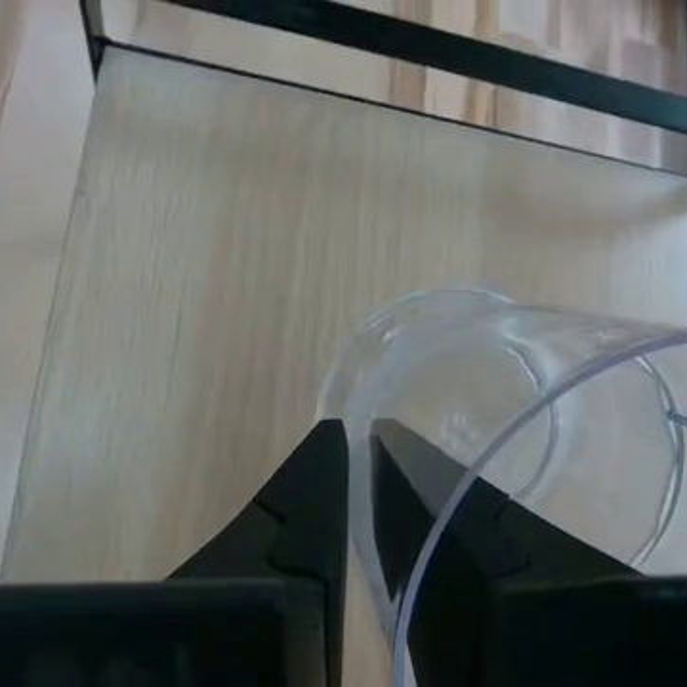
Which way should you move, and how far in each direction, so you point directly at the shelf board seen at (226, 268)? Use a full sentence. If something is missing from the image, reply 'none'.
Relative to where the gripper currently aims, the shelf board seen at (226, 268) lies 0.035 meters left and 0.015 meters up.

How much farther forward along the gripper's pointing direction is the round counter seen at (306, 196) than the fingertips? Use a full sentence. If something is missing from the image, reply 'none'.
none

